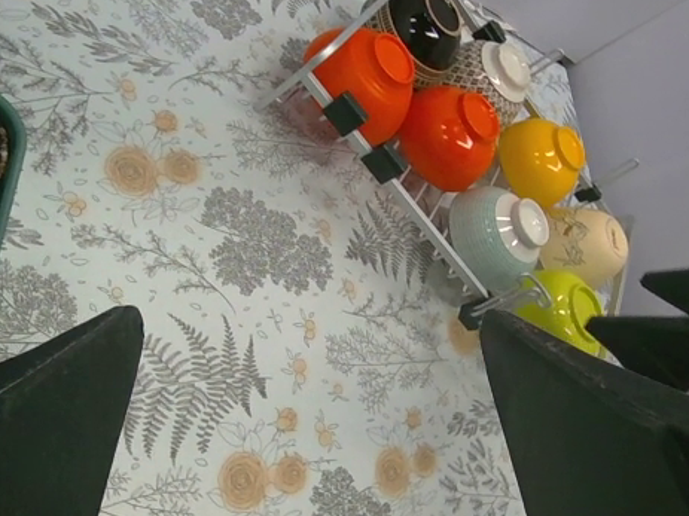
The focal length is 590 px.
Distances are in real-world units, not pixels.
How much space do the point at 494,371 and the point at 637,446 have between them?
0.205ft

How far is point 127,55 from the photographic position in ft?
1.455

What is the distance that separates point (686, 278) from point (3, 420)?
0.491 m

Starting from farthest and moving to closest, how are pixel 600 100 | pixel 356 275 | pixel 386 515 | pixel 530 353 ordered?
1. pixel 600 100
2. pixel 356 275
3. pixel 386 515
4. pixel 530 353

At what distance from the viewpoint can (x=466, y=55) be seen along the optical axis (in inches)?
24.62

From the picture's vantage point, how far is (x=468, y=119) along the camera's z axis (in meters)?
0.542

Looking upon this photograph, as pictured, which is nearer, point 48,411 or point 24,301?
point 48,411

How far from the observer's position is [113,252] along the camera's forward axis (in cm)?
39.5

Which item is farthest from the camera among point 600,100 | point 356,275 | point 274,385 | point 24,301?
point 600,100

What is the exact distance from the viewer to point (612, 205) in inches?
36.45

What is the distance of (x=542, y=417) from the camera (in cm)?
11.3

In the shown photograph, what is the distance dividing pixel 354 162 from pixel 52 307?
1.047ft

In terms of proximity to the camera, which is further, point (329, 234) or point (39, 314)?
point (329, 234)

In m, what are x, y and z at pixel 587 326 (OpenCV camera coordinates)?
(0.178, 0.050, 0.436)

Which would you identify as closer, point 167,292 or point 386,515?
point 167,292

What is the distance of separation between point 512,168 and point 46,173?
483 mm

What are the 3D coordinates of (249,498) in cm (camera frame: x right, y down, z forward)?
(-6.7, 17.0, 41.0)

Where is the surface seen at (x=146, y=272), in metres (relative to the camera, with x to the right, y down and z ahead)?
(-0.140, 0.010, 0.406)

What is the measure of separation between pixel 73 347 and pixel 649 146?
3.145 ft

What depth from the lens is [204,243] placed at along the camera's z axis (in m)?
0.444

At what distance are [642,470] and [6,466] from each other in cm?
9.0

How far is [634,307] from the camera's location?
87.4cm

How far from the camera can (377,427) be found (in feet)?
1.651
